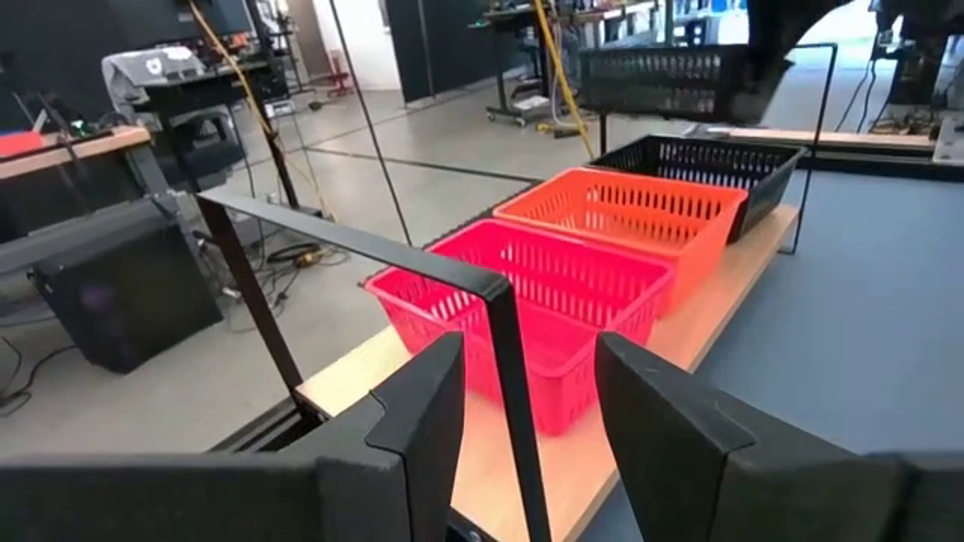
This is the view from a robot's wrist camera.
Q: Is the orange basket located at column 665, row 217 located at the right of the gripper, in this picture?
[a] No [b] Yes
A: [b] Yes
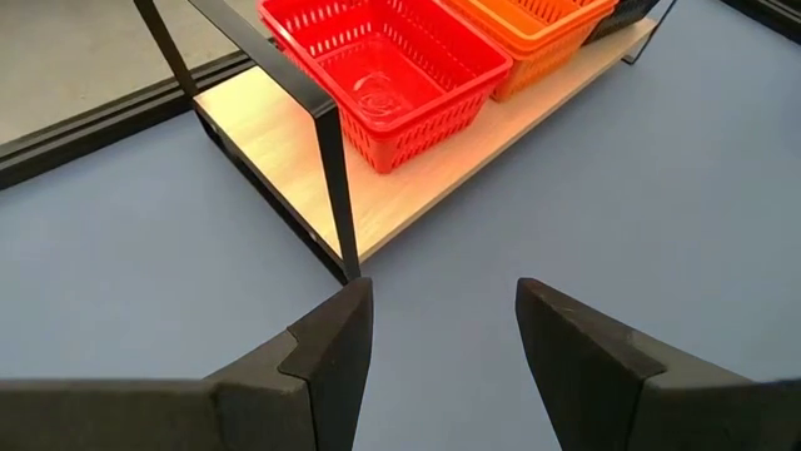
Q: Is the shelf board located at column 265, row 123 located at the right of the gripper, in this picture?
[a] No [b] Yes
A: [a] No
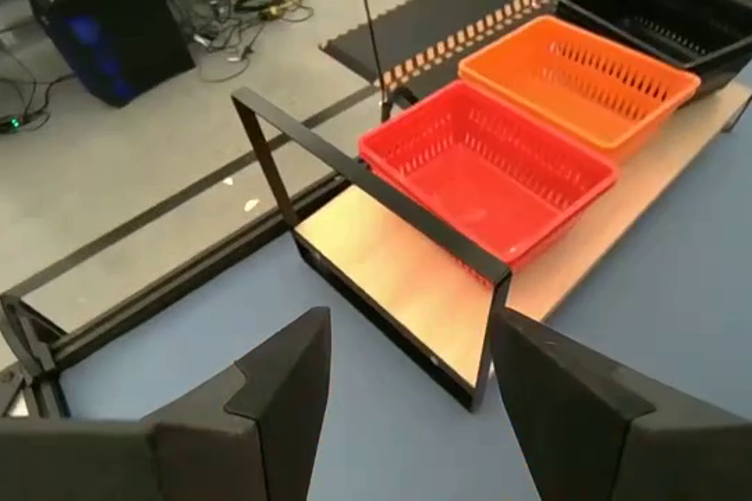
Q: Is the orange basket located at column 591, row 84 located at the right of the gripper, in this picture?
[a] No [b] Yes
A: [b] Yes
